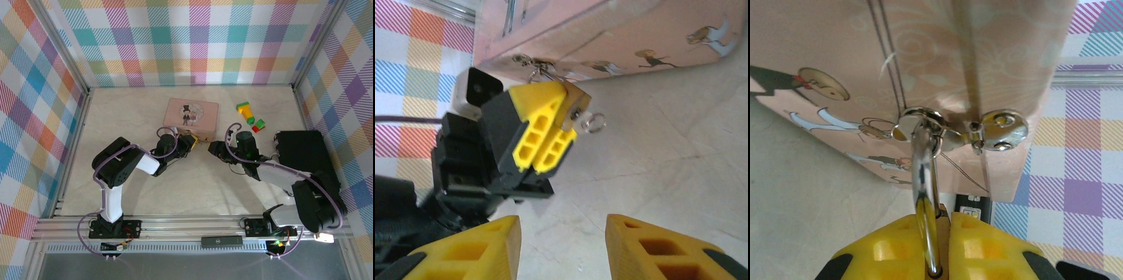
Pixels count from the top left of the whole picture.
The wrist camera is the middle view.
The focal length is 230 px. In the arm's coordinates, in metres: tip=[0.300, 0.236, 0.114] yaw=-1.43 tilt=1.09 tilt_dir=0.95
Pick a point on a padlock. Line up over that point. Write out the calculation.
Padlock: at (573, 106)
Where the gripper would land: (689, 209)
Offset right in the picture ≈ -0.034 m
Offset up in the picture ≈ 0.069 m
Picture right, in the arm's axes = (cos(yaw), sin(yaw)) = (cos(-1.43), sin(-1.43)) = (0.140, -0.990)
Picture up, in the arm's axes = (-sin(yaw), cos(yaw)) = (0.990, 0.140)
Move = offset right × picture right + offset up × picture up = -0.034 × (0.140, -0.990) + 0.069 × (0.990, 0.140) = (0.064, 0.043) m
New position = tip + move = (0.300, 0.236) + (0.064, 0.043) = (0.364, 0.279) m
Length of the move = √(0.064² + 0.043²) = 0.077 m
Lined up already (within 0.02 m)? 0.077 ≥ 0.02, so no
